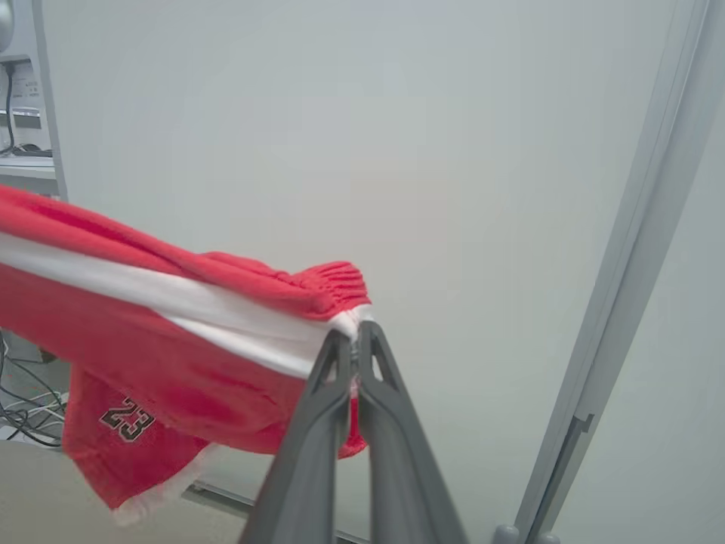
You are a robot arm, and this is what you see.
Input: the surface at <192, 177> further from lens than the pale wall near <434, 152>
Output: Yes.
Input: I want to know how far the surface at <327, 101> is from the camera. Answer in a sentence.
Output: The surface at <327, 101> appears at a camera distance of 48 centimetres.
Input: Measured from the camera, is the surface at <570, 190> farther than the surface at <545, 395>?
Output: No.
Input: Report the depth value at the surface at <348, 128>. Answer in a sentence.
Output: From the look of it, the surface at <348, 128> is 48 centimetres from the camera.
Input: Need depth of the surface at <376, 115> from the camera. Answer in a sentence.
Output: In camera coordinates, the surface at <376, 115> has a depth of 47 centimetres.
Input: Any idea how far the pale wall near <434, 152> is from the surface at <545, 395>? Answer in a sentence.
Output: distance from the pale wall near <434, 152> to the surface at <545, 395> is roughly 36 centimetres
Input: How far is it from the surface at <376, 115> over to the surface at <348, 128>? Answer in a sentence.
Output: Measured in 3D, the distance from the surface at <376, 115> to the surface at <348, 128> is 4 centimetres.
